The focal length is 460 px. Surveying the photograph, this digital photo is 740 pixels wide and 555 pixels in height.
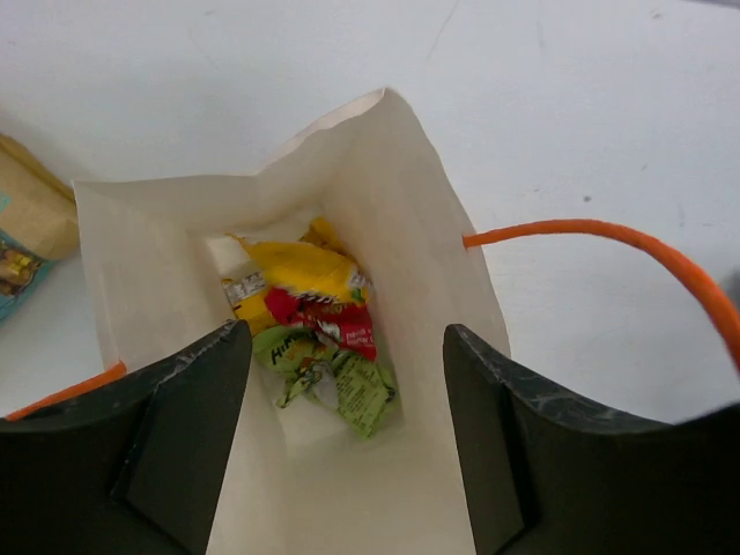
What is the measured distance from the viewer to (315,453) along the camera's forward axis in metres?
0.395

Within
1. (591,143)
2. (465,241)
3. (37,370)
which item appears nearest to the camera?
(465,241)

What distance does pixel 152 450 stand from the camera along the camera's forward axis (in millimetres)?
84

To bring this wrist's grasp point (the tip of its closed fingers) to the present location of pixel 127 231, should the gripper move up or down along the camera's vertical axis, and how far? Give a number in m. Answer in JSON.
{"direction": "up", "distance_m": 0.035}

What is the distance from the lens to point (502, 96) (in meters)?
0.444

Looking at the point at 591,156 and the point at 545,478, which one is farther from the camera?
the point at 591,156

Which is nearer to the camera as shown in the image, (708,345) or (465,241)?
(465,241)

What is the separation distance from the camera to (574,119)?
456 mm

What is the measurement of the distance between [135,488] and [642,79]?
1.857ft

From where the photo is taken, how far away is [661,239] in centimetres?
47.2

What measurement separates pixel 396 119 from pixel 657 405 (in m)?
0.468

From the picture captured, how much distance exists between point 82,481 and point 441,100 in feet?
1.442

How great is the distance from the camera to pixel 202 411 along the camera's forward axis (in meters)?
0.109

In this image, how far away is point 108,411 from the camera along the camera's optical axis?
77 mm

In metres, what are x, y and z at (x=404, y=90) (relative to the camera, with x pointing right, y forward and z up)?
(0.041, 0.430, 0.182)

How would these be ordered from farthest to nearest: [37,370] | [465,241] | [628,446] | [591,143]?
[591,143] → [37,370] → [465,241] → [628,446]

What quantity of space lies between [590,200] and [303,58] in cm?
31.5

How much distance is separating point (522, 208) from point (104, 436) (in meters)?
0.440

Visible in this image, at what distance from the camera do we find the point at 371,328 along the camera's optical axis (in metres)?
0.395

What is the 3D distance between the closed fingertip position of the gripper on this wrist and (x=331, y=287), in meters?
0.213

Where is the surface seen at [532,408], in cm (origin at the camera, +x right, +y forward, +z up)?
(2.9, 7.8, -2.2)

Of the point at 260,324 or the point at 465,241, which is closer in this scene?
the point at 465,241

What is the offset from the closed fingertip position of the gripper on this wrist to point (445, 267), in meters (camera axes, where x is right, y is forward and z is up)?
(0.044, 0.059, 0.023)

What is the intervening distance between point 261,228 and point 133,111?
16.1 cm

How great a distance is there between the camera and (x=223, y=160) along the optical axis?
0.408m

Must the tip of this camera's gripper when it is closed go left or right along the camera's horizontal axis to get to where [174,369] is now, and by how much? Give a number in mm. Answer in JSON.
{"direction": "left", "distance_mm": 36}

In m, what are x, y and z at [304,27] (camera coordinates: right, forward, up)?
(-0.052, 0.415, 0.235)
